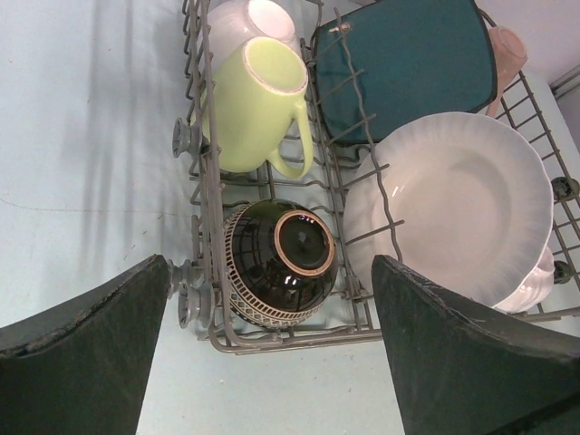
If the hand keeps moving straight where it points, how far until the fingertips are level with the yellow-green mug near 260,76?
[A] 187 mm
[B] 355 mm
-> A
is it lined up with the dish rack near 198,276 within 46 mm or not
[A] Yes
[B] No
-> B
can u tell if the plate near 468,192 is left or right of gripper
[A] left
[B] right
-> B
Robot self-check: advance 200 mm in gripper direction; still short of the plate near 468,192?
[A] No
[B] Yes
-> A
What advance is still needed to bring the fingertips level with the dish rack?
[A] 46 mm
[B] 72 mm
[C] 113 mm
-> A
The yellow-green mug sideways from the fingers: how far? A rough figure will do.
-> Left by 6 mm.
